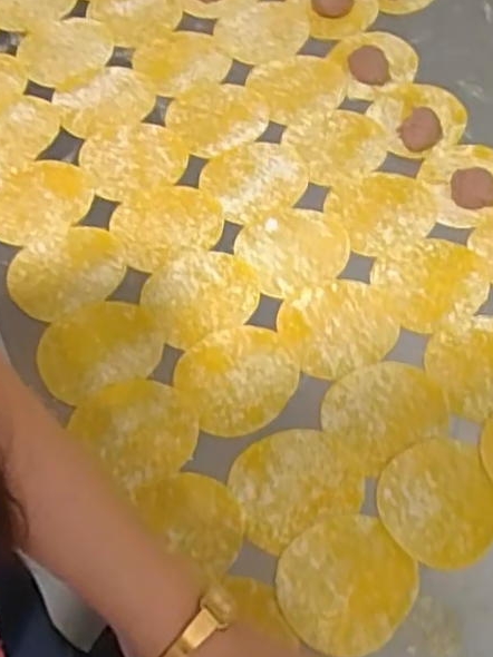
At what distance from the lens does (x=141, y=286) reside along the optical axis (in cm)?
58.1

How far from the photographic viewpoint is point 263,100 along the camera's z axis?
0.668 m

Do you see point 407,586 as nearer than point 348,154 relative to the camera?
Yes

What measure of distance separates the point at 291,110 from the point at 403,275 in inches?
7.55

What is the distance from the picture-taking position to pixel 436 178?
2.031 ft

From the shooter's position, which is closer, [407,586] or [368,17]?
[407,586]

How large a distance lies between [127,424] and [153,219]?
0.172m

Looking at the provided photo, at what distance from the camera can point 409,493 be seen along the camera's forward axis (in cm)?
49.2

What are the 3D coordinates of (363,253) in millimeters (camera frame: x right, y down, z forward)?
(91, -59, 583)

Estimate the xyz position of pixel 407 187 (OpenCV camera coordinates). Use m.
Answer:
(0.132, -0.116, 0.611)

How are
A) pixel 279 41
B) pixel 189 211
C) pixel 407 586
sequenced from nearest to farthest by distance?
pixel 407 586 → pixel 189 211 → pixel 279 41

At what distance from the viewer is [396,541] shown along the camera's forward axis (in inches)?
18.95

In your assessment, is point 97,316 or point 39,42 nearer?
point 97,316

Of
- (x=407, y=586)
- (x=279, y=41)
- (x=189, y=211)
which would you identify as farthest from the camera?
(x=279, y=41)

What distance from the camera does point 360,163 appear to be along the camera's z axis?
630mm

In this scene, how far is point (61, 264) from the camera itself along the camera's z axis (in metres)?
0.594

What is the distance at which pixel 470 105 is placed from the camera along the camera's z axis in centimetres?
65.6

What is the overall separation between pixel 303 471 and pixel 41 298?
0.234 meters

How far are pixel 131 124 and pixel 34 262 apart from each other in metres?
0.152

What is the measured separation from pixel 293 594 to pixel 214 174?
13.28 inches

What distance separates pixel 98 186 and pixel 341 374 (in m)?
0.254

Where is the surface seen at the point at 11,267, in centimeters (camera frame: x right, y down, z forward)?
(-17.7, -4.6, 59.0)

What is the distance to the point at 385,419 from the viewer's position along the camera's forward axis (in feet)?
1.706
